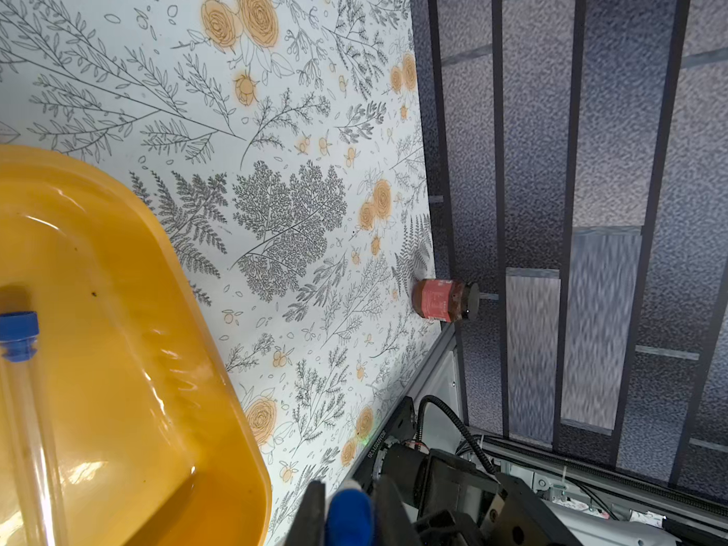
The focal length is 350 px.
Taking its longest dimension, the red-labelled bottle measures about 91 millimeters.
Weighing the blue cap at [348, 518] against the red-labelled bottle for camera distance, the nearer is the blue cap.
